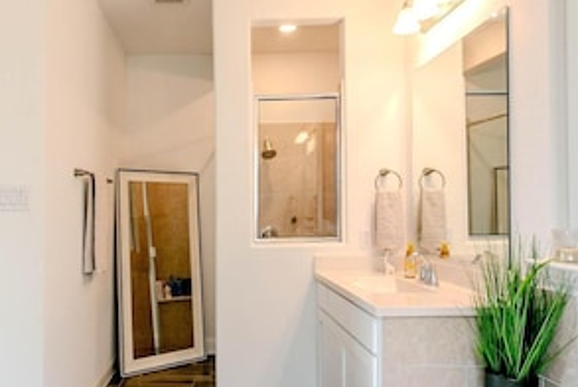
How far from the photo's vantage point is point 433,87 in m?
2.63

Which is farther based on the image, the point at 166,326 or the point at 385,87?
the point at 166,326

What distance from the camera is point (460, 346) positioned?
5.88 ft

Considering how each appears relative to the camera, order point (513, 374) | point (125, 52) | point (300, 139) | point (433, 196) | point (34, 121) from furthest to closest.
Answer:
point (125, 52), point (300, 139), point (433, 196), point (34, 121), point (513, 374)

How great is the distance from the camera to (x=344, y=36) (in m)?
2.92

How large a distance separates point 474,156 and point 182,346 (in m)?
2.63

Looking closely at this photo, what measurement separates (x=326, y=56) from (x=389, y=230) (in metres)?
1.80

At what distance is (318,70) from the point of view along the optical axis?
3.94m

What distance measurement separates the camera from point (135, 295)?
11.3ft

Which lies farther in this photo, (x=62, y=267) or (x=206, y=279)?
(x=206, y=279)

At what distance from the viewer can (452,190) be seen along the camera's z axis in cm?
242

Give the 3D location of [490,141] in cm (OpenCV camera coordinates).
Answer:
(77, -20, 209)

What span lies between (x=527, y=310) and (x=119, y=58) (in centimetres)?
335

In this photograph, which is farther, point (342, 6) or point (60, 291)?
point (342, 6)

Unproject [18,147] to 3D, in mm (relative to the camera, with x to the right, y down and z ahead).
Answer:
(-1193, -203, 1871)

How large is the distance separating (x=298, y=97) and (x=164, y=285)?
181 cm

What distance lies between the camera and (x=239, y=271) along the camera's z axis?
2.73 meters

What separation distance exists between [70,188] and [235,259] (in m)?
1.03

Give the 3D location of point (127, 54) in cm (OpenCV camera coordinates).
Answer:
(-145, -120, 396)

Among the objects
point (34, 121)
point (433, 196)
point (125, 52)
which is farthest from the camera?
point (125, 52)

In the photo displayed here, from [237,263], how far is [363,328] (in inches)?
40.1

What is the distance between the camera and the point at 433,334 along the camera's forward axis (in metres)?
1.79

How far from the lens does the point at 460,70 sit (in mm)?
2345
